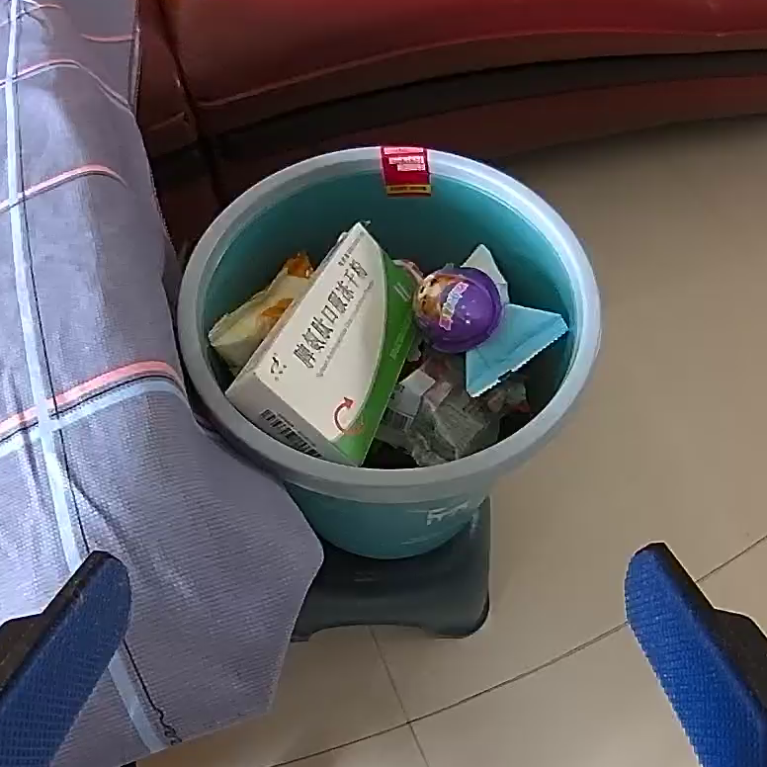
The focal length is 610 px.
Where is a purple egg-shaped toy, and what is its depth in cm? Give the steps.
Position in the image: (456, 302)
Endpoints: (414, 310), (502, 310)
Size in the image = 502 - 414 = 88 px
Real size ≈ 5.1 cm
Distance = focal length · real size / size in the image = 610 · 5.1 / 88 = 35.4 cm
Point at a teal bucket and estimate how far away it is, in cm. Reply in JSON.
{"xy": [335, 499], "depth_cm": 29.7}
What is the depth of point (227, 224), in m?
0.348
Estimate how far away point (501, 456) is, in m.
0.278
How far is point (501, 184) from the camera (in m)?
0.365
